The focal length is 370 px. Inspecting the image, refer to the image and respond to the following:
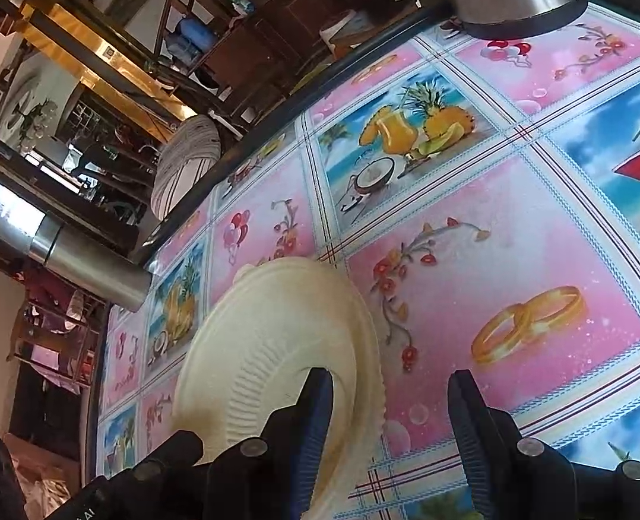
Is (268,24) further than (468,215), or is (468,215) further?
(268,24)

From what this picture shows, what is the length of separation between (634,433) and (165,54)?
136.90 inches

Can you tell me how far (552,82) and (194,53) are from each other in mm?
2988

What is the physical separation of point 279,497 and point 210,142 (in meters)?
1.542

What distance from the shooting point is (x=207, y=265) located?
1.185 feet

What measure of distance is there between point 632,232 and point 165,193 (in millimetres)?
1419

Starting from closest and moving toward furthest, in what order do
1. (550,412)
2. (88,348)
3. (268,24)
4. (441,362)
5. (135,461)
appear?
(550,412), (441,362), (135,461), (88,348), (268,24)

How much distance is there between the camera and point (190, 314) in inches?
13.48

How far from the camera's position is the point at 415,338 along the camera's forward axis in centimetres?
16.9

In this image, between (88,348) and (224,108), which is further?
(88,348)

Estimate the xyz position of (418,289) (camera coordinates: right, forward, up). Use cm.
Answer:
(5.0, 18.2, -1.5)

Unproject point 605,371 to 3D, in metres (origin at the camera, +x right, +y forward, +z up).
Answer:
(0.107, 0.102, -0.042)

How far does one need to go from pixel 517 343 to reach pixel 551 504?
0.096 m

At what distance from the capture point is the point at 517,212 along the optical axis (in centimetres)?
16.3

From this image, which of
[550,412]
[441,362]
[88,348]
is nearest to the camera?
[550,412]

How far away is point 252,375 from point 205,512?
0.152m

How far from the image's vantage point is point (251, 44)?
2443 mm

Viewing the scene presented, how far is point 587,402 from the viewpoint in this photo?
0.335 feet

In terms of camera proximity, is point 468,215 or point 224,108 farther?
point 224,108

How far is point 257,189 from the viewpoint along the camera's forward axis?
36.1 cm

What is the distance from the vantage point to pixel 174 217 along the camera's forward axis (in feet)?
1.701

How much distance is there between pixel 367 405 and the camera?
113 millimetres

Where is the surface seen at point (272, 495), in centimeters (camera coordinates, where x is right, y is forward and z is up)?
(-1.2, 6.7, -5.0)
